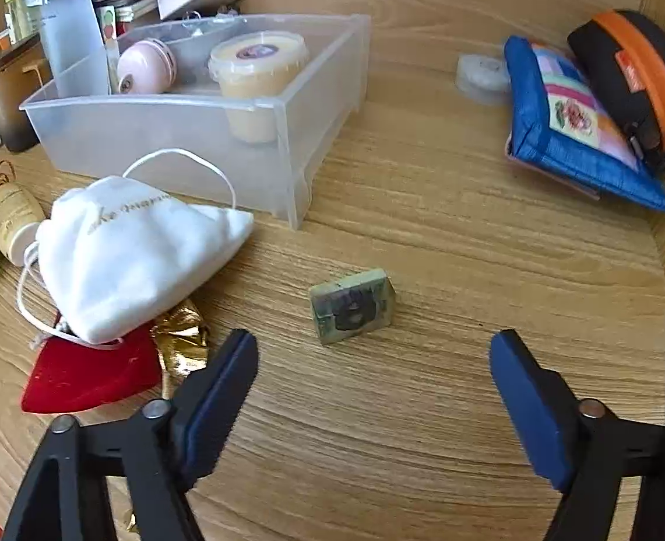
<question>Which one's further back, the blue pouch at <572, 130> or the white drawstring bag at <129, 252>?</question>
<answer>The blue pouch.</answer>
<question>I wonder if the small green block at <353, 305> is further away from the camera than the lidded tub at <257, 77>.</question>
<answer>No.</answer>
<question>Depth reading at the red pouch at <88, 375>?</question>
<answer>About 117 millimetres.</answer>
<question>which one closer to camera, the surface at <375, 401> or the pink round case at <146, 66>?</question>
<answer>The surface at <375, 401>.</answer>
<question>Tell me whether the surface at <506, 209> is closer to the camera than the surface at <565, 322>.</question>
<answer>No.</answer>
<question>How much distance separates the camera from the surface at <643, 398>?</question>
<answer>About 125 millimetres.</answer>
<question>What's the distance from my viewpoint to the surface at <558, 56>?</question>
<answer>About 214 millimetres.</answer>
